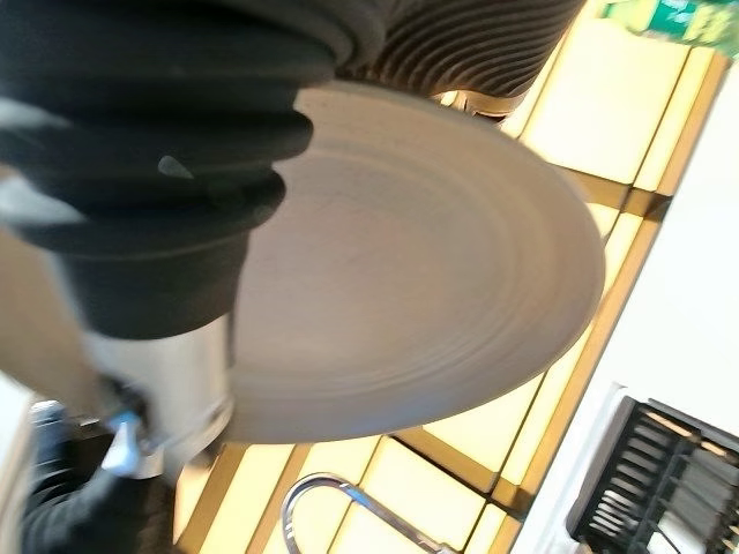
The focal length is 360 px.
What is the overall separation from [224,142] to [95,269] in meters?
0.07

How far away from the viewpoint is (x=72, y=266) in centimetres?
10.3

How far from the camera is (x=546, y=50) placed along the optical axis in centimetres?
18.6

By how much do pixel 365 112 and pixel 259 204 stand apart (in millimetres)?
91

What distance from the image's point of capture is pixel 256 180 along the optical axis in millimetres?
98

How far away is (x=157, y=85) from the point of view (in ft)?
0.19

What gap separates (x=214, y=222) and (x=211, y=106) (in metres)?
0.05

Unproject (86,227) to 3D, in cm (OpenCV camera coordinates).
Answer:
(-6.8, -1.7, 9.4)

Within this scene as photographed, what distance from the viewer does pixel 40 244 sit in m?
0.09

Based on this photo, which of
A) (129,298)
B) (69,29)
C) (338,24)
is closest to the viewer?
(69,29)

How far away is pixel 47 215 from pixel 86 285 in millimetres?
34

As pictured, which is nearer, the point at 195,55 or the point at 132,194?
the point at 195,55

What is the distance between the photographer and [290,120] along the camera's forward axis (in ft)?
0.27

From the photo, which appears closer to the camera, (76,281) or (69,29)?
(69,29)

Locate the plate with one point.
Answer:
(427, 278)

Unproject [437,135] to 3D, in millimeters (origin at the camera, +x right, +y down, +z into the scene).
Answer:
(39, -72, 166)

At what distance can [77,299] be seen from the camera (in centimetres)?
11.7

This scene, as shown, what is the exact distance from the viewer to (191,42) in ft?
0.18
